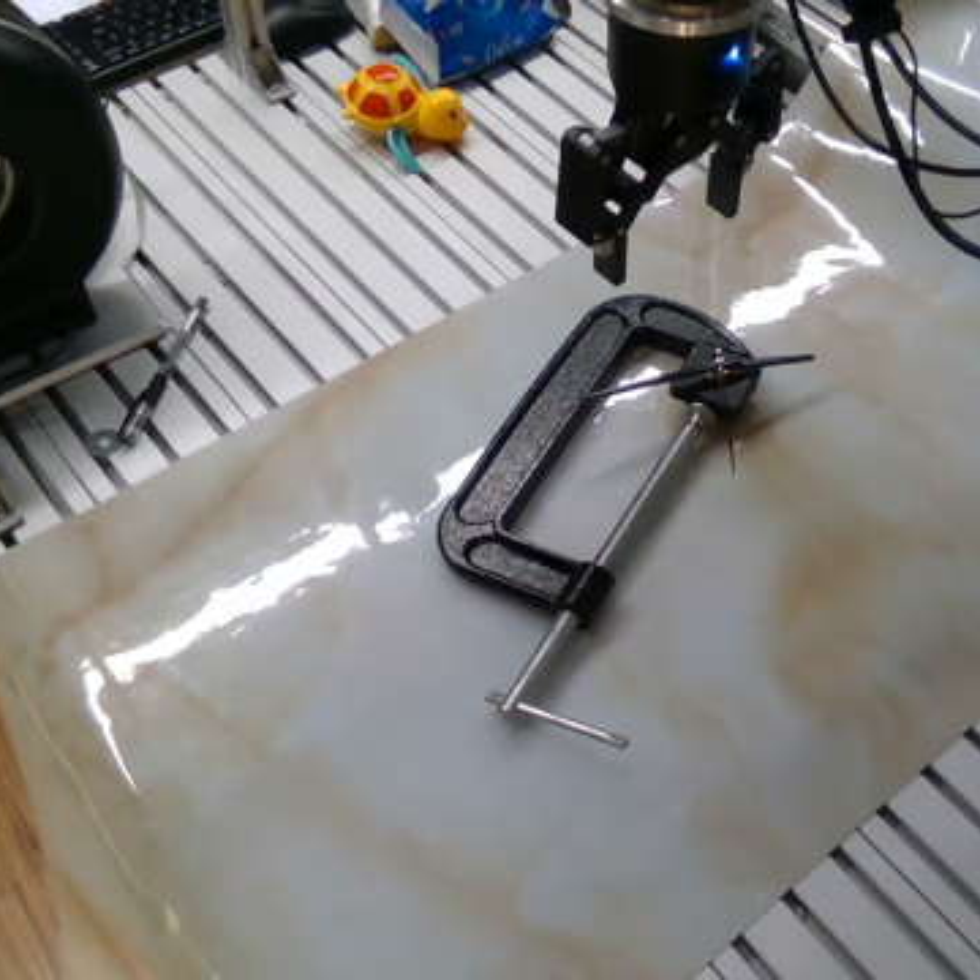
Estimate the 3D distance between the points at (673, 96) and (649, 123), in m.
0.028
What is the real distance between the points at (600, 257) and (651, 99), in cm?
10.2
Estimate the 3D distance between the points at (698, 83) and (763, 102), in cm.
9.8
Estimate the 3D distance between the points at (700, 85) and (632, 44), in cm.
3.9
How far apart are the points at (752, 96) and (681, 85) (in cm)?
10.3
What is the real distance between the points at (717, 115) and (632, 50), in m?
0.072
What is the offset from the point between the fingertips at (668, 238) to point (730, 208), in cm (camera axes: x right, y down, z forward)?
3.8, -2.0, 0.9
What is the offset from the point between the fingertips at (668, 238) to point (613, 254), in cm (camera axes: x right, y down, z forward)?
-3.1, 1.7, -3.9
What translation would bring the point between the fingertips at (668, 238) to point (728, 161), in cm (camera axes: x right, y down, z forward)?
3.5, -4.2, -1.0
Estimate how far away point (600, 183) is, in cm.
64.9
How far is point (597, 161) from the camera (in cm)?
63.8
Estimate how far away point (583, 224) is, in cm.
66.5
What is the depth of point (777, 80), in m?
0.699
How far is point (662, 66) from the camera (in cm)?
61.3
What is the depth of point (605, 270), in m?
0.710
